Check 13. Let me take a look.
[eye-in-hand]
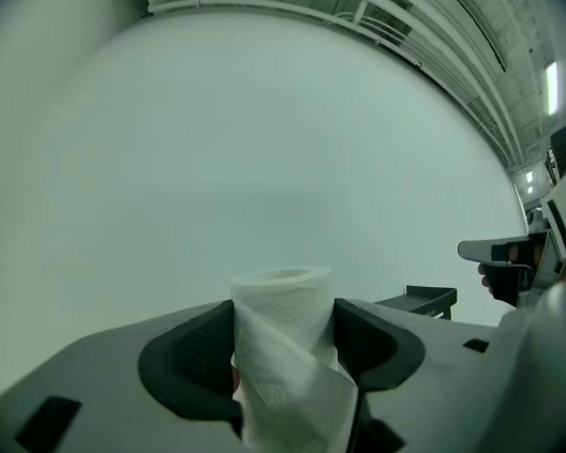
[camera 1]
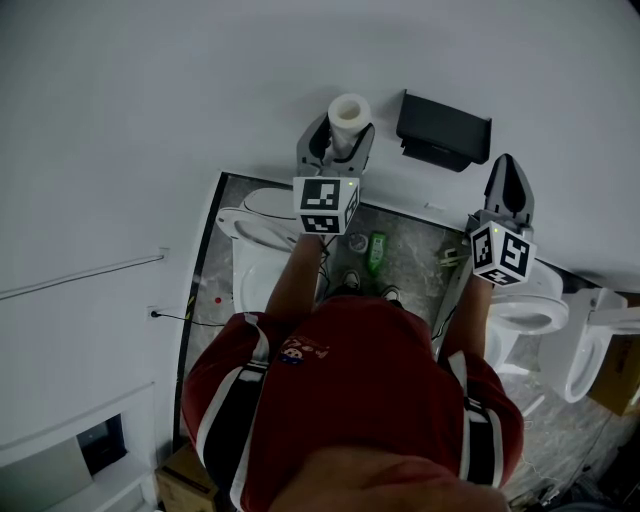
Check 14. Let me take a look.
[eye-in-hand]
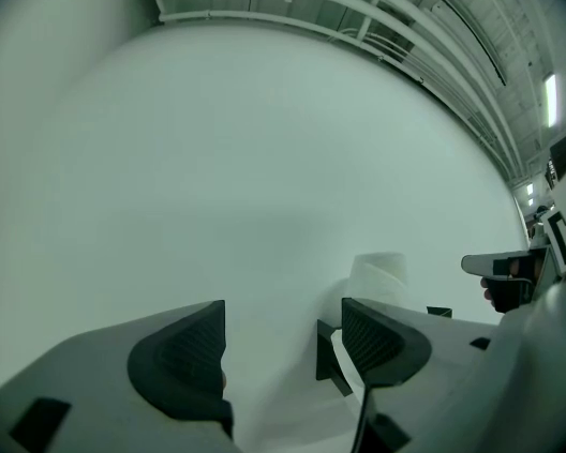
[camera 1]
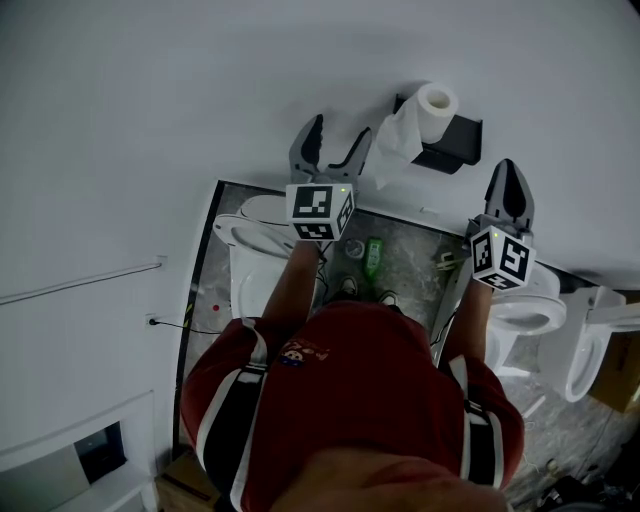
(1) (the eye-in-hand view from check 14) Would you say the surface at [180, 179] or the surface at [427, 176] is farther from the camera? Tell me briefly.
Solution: That's the surface at [427, 176].
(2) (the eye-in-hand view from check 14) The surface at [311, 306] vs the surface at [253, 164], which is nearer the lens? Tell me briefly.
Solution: It's the surface at [311, 306].
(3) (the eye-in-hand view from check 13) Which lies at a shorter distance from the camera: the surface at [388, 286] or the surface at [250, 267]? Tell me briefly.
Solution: Going with the surface at [250, 267].
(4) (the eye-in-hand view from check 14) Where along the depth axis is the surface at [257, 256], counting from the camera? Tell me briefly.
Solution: The surface at [257, 256] sits about 9.2 in away.
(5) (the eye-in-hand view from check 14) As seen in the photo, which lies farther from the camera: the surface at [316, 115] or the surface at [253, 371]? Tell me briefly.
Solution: My answer is the surface at [316, 115].
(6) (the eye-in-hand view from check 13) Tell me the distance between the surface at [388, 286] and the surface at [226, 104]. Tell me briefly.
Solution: ~19.0 in
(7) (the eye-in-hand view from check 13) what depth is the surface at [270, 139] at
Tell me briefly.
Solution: Estimated at 10.8 in.
